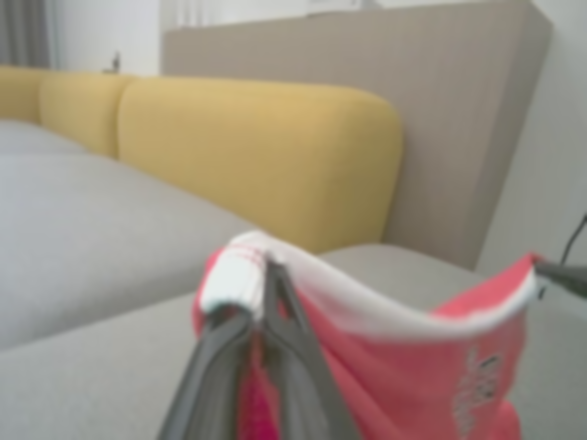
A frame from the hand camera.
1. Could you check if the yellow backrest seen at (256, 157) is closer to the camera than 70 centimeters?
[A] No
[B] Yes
[A] No
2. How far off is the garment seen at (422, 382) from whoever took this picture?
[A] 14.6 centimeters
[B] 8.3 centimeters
[A] 14.6 centimeters
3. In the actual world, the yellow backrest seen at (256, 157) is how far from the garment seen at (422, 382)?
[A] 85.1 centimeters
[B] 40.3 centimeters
[A] 85.1 centimeters
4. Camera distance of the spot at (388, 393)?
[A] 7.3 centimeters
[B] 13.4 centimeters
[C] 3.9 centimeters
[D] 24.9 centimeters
[B] 13.4 centimeters
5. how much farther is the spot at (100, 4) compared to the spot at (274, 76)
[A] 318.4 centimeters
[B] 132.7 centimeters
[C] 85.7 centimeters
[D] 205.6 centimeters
[C] 85.7 centimeters
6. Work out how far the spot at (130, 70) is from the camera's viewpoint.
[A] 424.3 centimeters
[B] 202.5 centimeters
[B] 202.5 centimeters
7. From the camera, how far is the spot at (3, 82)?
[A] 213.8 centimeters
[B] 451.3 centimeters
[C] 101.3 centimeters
[A] 213.8 centimeters
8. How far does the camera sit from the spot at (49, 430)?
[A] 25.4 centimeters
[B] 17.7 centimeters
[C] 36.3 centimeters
[A] 25.4 centimeters
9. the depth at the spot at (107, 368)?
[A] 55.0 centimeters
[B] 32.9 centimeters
[B] 32.9 centimeters
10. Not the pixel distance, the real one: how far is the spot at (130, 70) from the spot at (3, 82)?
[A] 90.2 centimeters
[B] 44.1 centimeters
[A] 90.2 centimeters
